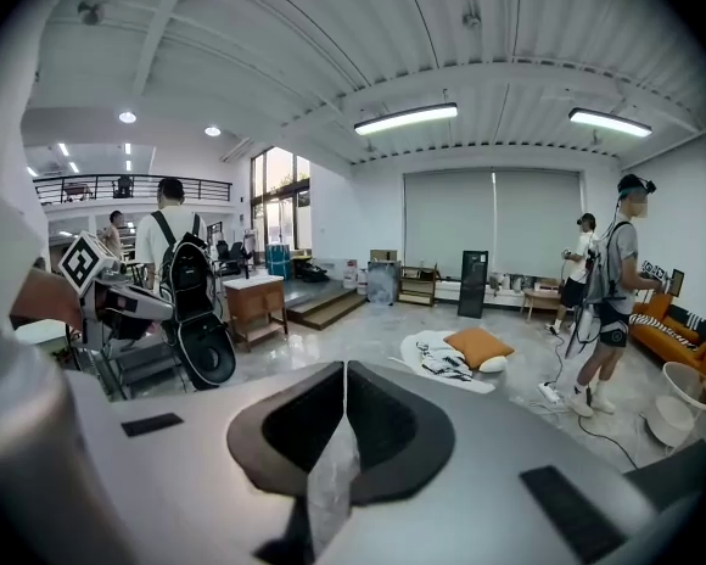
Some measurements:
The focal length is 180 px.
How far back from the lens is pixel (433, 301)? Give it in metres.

Approx. 3.42 m

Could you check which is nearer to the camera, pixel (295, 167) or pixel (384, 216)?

Pixel (384, 216)

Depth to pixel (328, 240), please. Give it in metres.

Approx. 4.41 m

